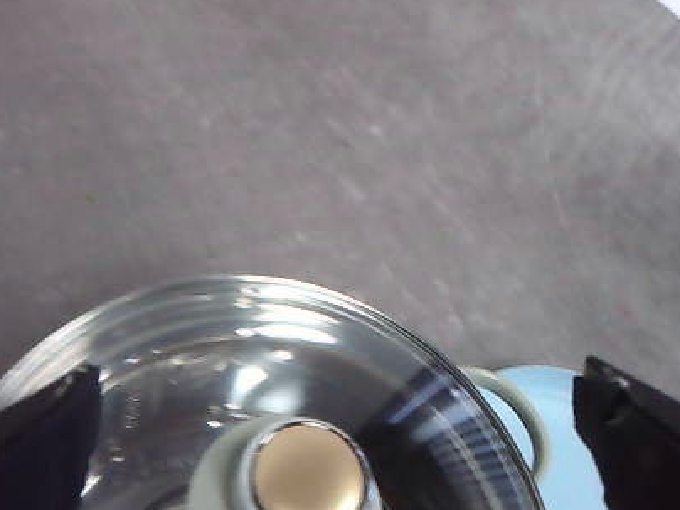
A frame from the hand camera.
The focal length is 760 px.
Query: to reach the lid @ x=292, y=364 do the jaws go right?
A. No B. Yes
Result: A
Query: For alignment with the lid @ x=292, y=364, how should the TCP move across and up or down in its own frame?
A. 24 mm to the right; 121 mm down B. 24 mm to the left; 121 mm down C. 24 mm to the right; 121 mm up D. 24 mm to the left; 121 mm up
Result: B
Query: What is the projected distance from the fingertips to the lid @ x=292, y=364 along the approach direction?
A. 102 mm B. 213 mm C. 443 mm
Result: B
